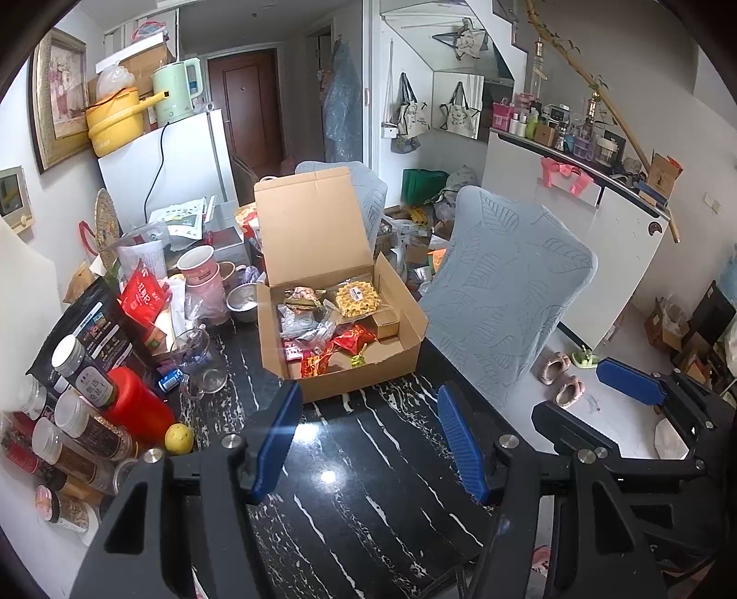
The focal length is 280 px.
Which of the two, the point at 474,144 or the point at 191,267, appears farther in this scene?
the point at 474,144

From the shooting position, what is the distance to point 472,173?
1880 mm

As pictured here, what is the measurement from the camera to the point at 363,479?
0.377 metres

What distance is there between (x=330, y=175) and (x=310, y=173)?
46 millimetres

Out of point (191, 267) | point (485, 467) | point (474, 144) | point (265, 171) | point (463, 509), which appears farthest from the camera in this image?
point (265, 171)

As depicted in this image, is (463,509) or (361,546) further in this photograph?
(463,509)

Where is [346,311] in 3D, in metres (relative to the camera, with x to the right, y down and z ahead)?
(-0.041, 0.000, 0.552)

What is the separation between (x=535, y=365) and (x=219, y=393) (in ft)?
4.912

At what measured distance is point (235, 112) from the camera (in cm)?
264.1

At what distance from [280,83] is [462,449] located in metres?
3.997

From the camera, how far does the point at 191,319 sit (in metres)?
0.472

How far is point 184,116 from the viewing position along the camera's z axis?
2.182ft

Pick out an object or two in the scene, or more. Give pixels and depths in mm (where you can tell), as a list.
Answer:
- small brown carton (386, 322): 545 mm
- red bottle (138, 406): 322 mm
- waffle pack (357, 299): 558 mm
- lemon (178, 438): 360 mm
- glass jug (196, 360)
- grey covered chair (511, 285): 685 mm

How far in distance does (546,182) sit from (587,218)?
0.943 ft

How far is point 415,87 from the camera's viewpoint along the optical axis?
1.627 m

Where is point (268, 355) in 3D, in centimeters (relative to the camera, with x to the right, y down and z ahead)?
(-15.1, 6.7, 41.2)

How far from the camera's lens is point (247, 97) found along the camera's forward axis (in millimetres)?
2590

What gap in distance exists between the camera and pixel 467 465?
0.259 feet
